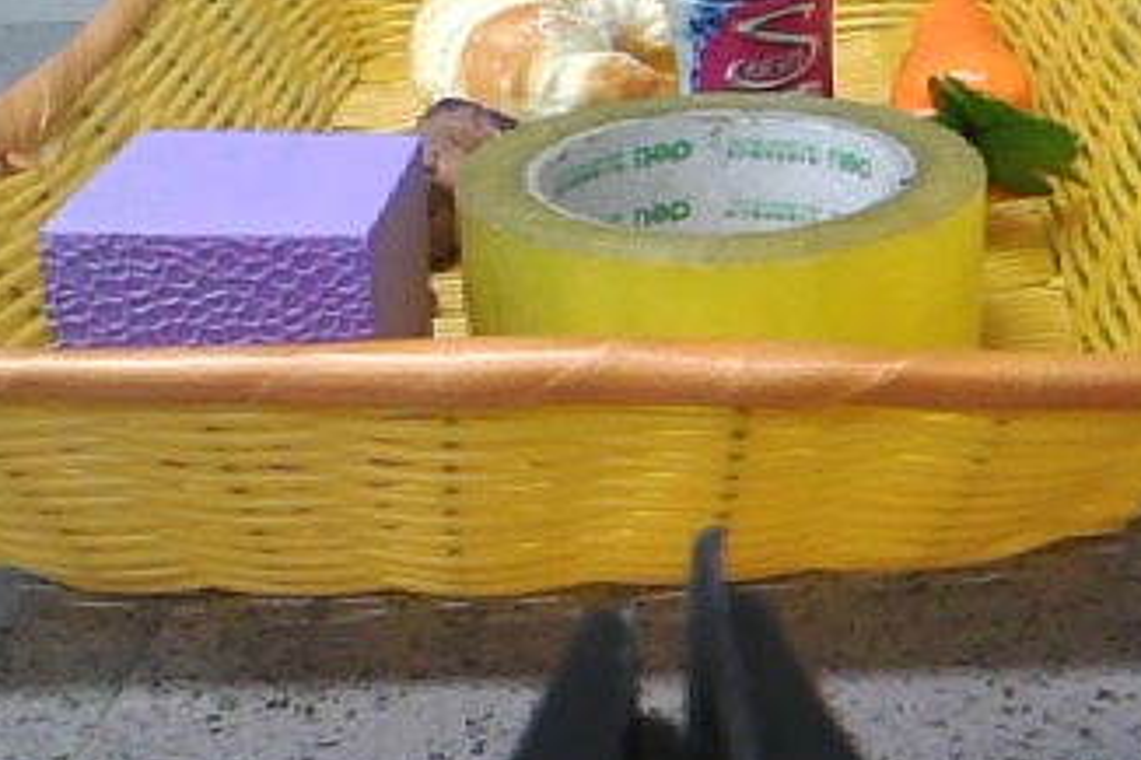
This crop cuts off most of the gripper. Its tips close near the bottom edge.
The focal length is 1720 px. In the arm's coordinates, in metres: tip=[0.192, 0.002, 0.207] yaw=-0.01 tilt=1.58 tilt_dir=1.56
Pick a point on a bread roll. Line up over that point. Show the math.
Bread roll: pixel (540, 33)
Where the gripper would land: below the picture
Offset right in the picture ≈ -0.040 m
Offset up in the picture ≈ 0.399 m
Picture right, in the arm's axes = (cos(yaw), sin(yaw)) = (cos(-0.01), sin(-0.01)) = (1.000, -0.010)
Picture up, in the arm's axes = (-sin(yaw), cos(yaw)) = (0.010, 1.000)
Move = offset right × picture right + offset up × picture up = -0.040 × (1.000, -0.010) + 0.399 × (0.010, 1.000) = (-0.036, 0.399) m
Goal = tip + move = (0.192, 0.002) + (-0.036, 0.399) = (0.156, 0.401) m
Length of the move = √((-0.036)² + 0.399²) = 0.401 m
Already lined up (within 0.02 m)? 0.401 ≥ 0.02, so no
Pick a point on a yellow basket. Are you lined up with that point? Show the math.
Yellow basket: pixel (551, 418)
Where the gripper would land: below the picture
Offset right in the picture ≈ -0.023 m
Offset up in the picture ≈ 0.150 m
Picture right, in the arm's axes = (cos(yaw), sin(yaw)) = (cos(-0.01), sin(-0.01)) = (1.000, -0.010)
Picture up, in the arm's axes = (-sin(yaw), cos(yaw)) = (0.010, 1.000)
Move = offset right × picture right + offset up × picture up = -0.023 × (1.000, -0.010) + 0.150 × (0.010, 1.000) = (-0.021, 0.150) m
Goal = tip + move = (0.192, 0.002) + (-0.021, 0.150) = (0.171, 0.152) m
Length of the move = √((-0.021)² + 0.150²) = 0.151 m
Lined up (within 0.02 m)? 0.151 ≥ 0.02, so no
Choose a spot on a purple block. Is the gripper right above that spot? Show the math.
Purple block: pixel (239, 243)
Where the gripper would land: below the picture
Offset right in the picture ≈ -0.081 m
Offset up in the picture ≈ 0.195 m
Picture right, in the arm's axes = (cos(yaw), sin(yaw)) = (cos(-0.01), sin(-0.01)) = (1.000, -0.010)
Picture up, in the arm's axes = (-sin(yaw), cos(yaw)) = (0.010, 1.000)
Move = offset right × picture right + offset up × picture up = -0.081 × (1.000, -0.010) + 0.195 × (0.010, 1.000) = (-0.079, 0.196) m
Goal = tip + move = (0.192, 0.002) + (-0.079, 0.196) = (0.113, 0.198) m
Length of the move = √((-0.079)² + 0.196²) = 0.211 m
Lined up (within 0.02 m)? 0.211 ≥ 0.02, so no
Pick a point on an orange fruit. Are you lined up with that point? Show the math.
Orange fruit: pixel (971, 47)
Where the gripper would land: below the picture
Offset right in the picture ≈ 0.081 m
Offset up in the picture ≈ 0.375 m
Picture right, in the arm's axes = (cos(yaw), sin(yaw)) = (cos(-0.01), sin(-0.01)) = (1.000, -0.010)
Picture up, in the arm's axes = (-sin(yaw), cos(yaw)) = (0.010, 1.000)
Move = offset right × picture right + offset up × picture up = 0.081 × (1.000, -0.010) + 0.375 × (0.010, 1.000) = (0.085, 0.374) m
Goal = tip + move = (0.192, 0.002) + (0.085, 0.374) = (0.277, 0.376) m
Length of the move = √(0.085² + 0.374²) = 0.384 m
Lined up (within 0.02 m)? 0.384 ≥ 0.02, so no
